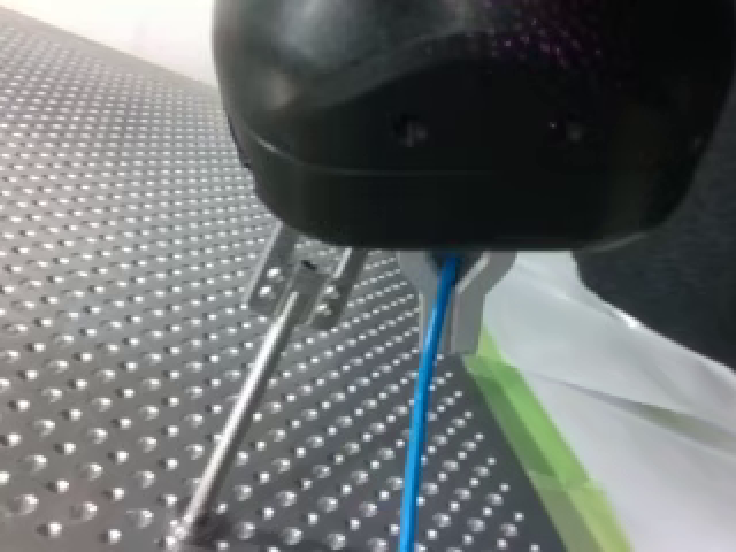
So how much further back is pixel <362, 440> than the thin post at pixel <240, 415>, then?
About 11.8 cm further away.
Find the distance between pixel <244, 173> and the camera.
About 62.5 cm from the camera.
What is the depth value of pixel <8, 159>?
46.1 cm, roughly.
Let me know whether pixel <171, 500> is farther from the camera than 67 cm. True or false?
False
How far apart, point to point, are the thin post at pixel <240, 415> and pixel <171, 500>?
Around 6.0 cm, point to point.
